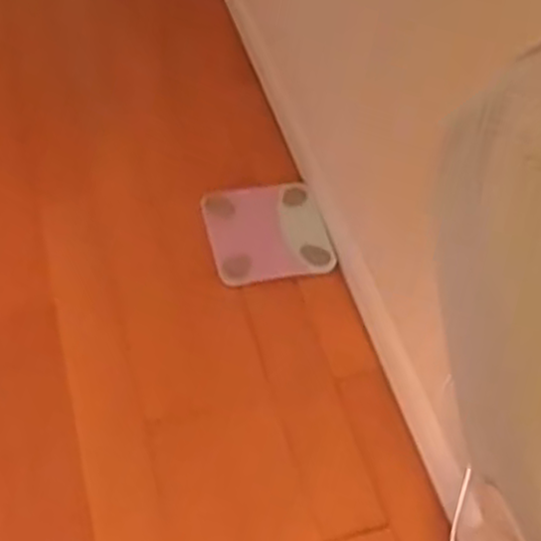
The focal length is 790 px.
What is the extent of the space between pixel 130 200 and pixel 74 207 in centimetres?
13.1

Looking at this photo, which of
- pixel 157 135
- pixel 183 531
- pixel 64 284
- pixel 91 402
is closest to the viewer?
pixel 183 531

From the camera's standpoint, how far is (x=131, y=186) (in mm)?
1900

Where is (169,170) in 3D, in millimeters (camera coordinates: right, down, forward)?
(-247, -244, 1946)

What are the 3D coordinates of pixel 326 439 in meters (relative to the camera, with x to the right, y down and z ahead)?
(0.105, 0.314, 1.453)

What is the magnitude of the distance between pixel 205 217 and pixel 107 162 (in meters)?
0.35

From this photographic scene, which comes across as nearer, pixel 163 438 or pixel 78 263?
pixel 163 438

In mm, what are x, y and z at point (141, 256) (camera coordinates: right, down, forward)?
(-282, -31, 1735)

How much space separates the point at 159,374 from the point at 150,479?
0.737ft

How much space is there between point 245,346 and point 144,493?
36.5 cm

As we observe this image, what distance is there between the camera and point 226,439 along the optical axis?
1.43 m

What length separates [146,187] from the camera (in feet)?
6.22

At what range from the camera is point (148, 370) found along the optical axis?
1.53m

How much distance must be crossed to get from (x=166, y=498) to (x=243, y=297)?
1.560ft

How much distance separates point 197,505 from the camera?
1.35 meters

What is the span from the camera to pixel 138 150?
6.653ft

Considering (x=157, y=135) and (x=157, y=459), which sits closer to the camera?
(x=157, y=459)

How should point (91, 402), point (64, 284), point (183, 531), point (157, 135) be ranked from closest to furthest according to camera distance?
point (183, 531)
point (91, 402)
point (64, 284)
point (157, 135)

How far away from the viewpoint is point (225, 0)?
2.50 metres

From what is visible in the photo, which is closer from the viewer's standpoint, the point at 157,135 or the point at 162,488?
the point at 162,488

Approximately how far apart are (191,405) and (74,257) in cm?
48.2

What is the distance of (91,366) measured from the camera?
1.53 m

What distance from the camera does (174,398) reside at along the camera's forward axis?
1.48 m
